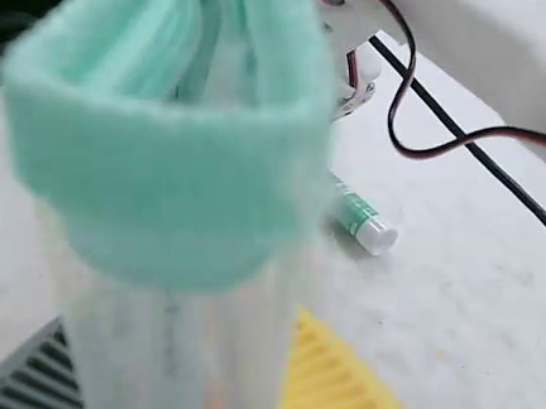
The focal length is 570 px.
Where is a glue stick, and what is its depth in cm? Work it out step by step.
Location: (354, 215)
Endpoints: (334, 196), (390, 247)
Size in pixels = sqrt((390 - 334)^2 + (247 - 196)^2) = 76 px
Actual size: about 4.3 cm
Distance = focal length * actual size / size in pixels = 570 * 4.3 / 76 = 32.2 cm
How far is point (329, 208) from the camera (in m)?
0.344
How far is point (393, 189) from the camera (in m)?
0.372
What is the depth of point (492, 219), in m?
0.350
